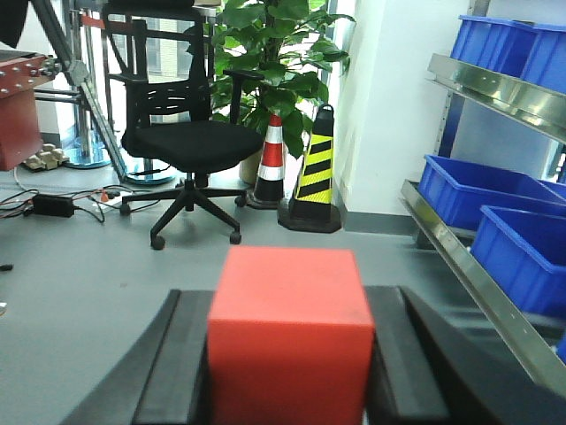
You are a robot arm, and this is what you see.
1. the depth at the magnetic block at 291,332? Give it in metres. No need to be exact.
0.08 metres
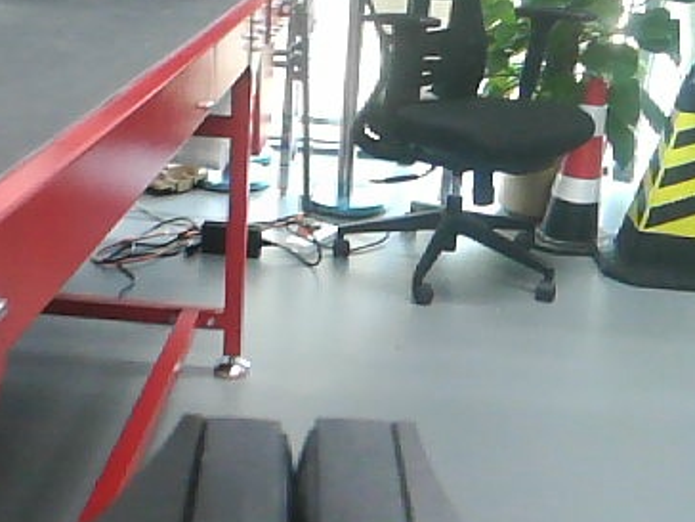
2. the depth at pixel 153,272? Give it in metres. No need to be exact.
2.67 metres
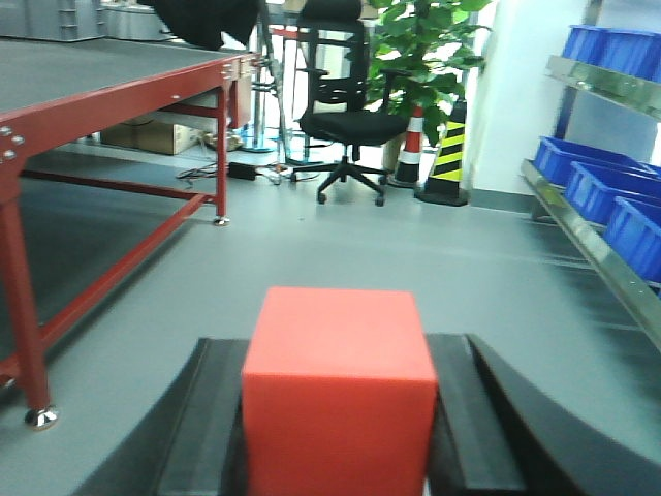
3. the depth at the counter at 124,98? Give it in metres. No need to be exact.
1.55 metres
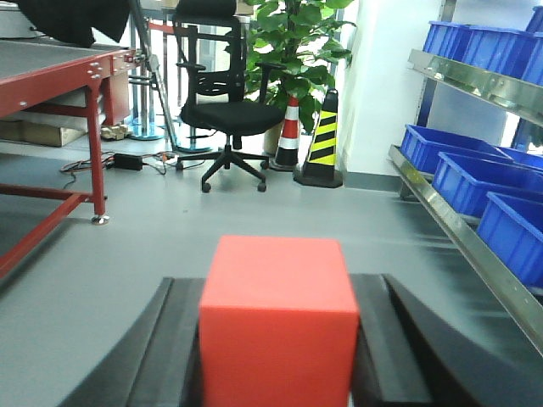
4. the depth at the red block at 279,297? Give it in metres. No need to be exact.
0.09 metres
